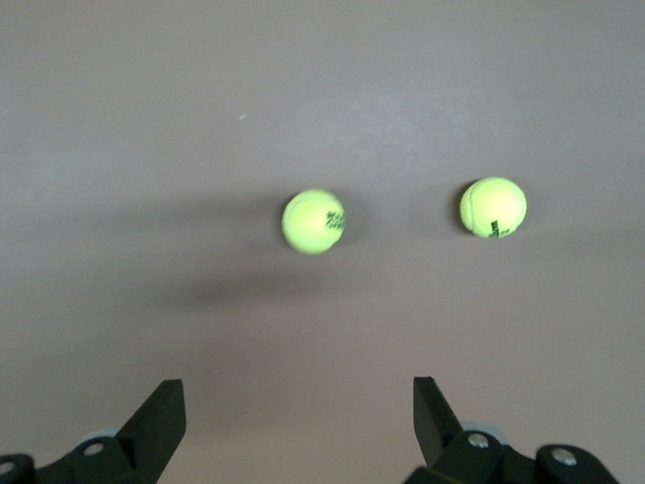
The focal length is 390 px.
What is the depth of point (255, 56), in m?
0.43
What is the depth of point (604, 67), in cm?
44.0
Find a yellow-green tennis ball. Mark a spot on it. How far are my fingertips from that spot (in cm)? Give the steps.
Where the fingertips would meet: pixel (299, 385), depth ≈ 16.4 cm
Yellow-green tennis ball: pixel (314, 216), depth ≈ 40.8 cm
Ahead = object depth − fingertip depth = 40.8 − 16.4 = 24.4 cm
Right of the fingertips ≈ 0.0 cm
Down from the fingertips ≈ -8.8 cm
Distance = √(ahead² + right² + down²) = √(24.4² + 0.0² + (-8.8)²) = 25.9 cm
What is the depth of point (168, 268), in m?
0.48
